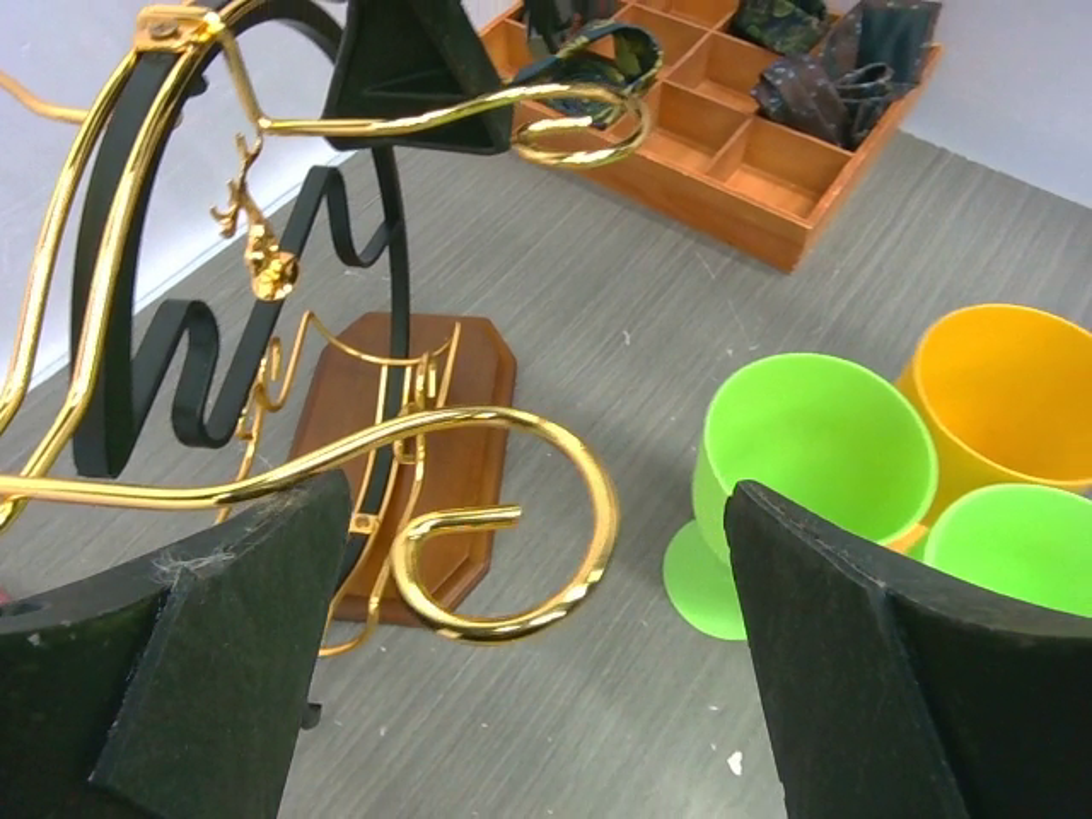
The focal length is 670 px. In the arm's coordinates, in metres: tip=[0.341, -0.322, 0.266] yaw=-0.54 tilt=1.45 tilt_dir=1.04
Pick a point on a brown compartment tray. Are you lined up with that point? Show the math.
Brown compartment tray: pixel (719, 186)
Spot straight below the gripper: (563, 693)
Error right in the image: about 0.116 m
Error up in the image: about 0.333 m
Image right, in the arm's axes = (cos(yaw), sin(yaw)) = (cos(-0.54), sin(-0.54)) = (0.858, -0.514)
Image up, in the arm's axes = (-sin(yaw), cos(yaw)) = (0.514, 0.858)
Move = error right * image right + error up * image up = 0.116 * (0.858, -0.514) + 0.333 * (0.514, 0.858) = (0.271, 0.226) m
New position = tip + move = (0.341, -0.322) + (0.271, 0.226) = (0.612, -0.096) m
Length of the move = sqrt(0.271^2 + 0.226^2) = 0.353 m
Lined up (within 0.02 m)? 0.353 >= 0.02, so no
